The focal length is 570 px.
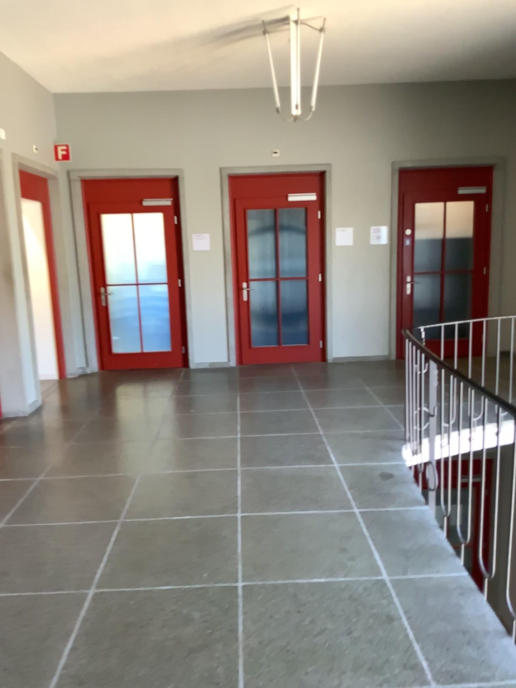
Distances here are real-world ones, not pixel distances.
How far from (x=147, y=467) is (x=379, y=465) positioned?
1.62 metres

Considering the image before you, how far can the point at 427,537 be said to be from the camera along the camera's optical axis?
2973 millimetres

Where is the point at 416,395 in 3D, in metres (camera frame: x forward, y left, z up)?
(3.48, -0.98, -0.36)

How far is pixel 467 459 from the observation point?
269 cm

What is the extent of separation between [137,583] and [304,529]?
94 centimetres

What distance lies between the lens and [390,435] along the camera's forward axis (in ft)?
14.7

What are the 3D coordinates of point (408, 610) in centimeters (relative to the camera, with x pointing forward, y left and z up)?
(241, -65, -117)

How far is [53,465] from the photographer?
4.10 meters

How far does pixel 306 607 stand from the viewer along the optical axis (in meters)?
2.44

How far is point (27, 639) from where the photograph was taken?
7.47 ft

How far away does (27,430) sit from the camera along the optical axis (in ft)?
16.0

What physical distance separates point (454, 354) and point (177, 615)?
310 centimetres

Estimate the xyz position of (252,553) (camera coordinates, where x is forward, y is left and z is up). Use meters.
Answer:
(2.88, 0.02, -1.11)

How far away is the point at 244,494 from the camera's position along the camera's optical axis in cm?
357

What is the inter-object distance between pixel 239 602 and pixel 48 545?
3.80 feet

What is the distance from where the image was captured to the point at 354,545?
292cm

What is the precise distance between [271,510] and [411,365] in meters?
1.26
